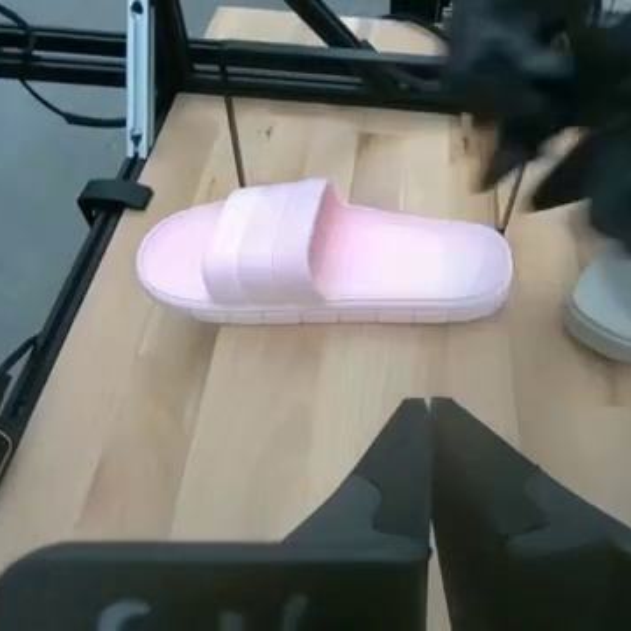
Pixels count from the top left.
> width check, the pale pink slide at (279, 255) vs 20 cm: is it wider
No
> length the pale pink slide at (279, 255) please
About 25.3 cm
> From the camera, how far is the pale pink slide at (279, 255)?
About 34.7 cm
